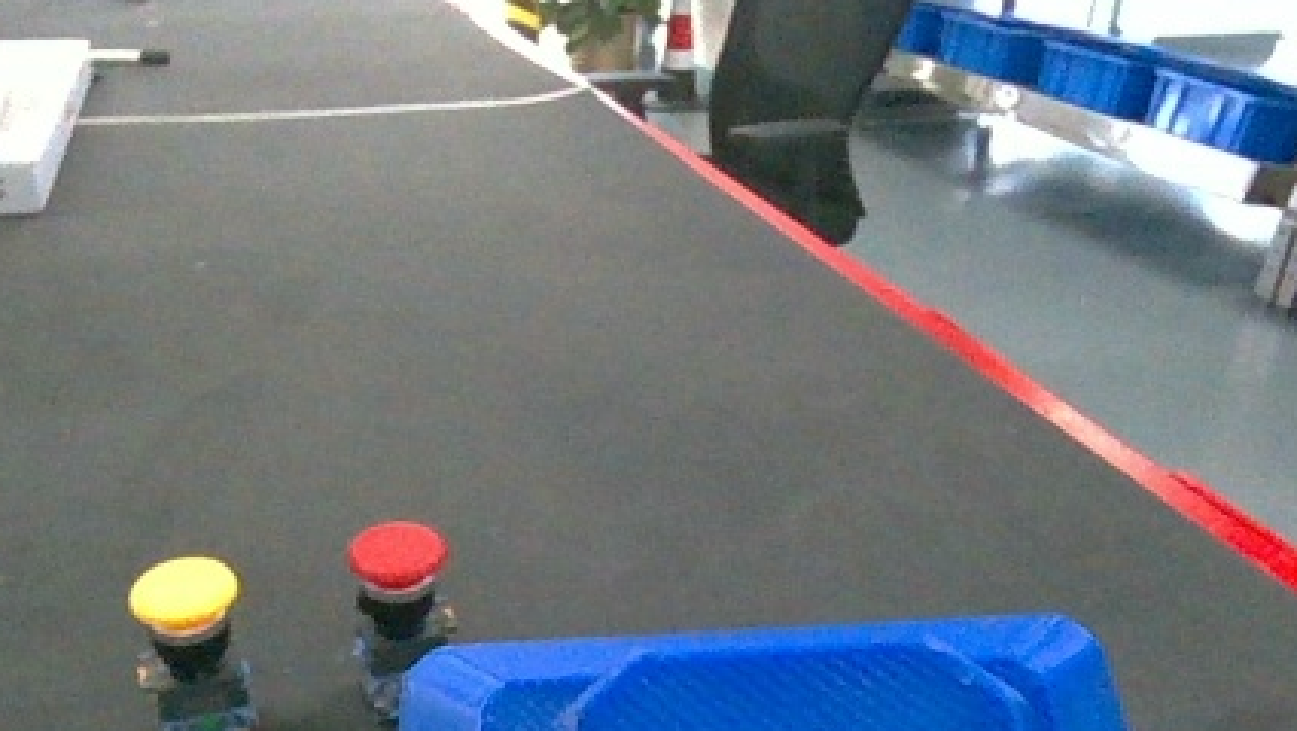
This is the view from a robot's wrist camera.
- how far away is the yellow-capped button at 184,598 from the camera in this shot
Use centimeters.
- 45.4 cm
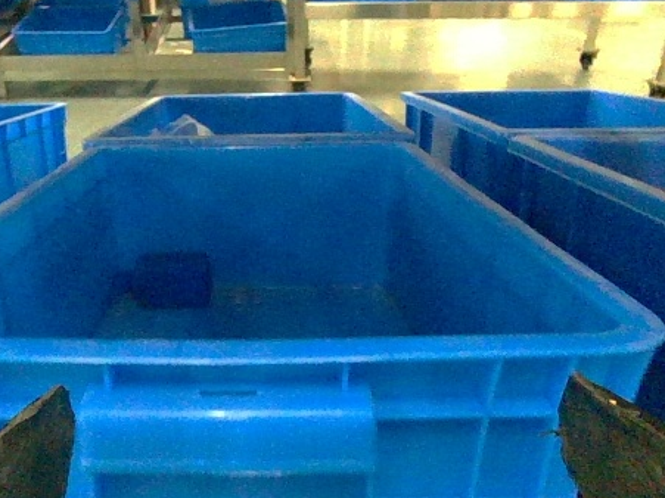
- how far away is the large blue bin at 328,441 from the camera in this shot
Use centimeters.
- 20.1 cm
